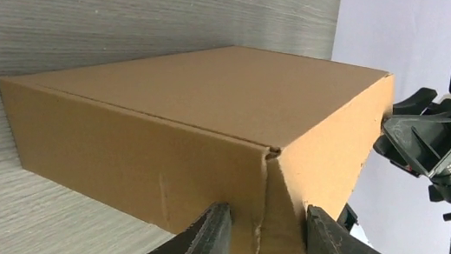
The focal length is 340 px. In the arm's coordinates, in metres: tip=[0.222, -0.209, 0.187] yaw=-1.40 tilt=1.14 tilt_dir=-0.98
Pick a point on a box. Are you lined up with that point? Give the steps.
Box: pixel (213, 130)
Where the gripper would land if lowered straight down: (23, 135)
Offset right in the image ≈ -0.005 m, after correcting for the viewing angle (in raw pixels, the point is right of the landing spot)
Offset up in the image ≈ 0.035 m
Image right, in the arm's axes = (cos(yaw), sin(yaw)) = (cos(-1.40), sin(-1.40)) = (0.170, -0.985)
Image up, in the arm's axes = (-sin(yaw), cos(yaw)) = (0.985, 0.170)
Move = offset right × image right + offset up × image up = -0.005 × (0.170, -0.985) + 0.035 × (0.985, 0.170) = (0.034, 0.011) m
Goal = tip + move = (0.222, -0.209) + (0.034, 0.011) = (0.256, -0.198) m
Length of the move = √(0.034² + 0.011²) = 0.036 m
Lined up (within 0.02 m)? 0.036 ≥ 0.02, so no
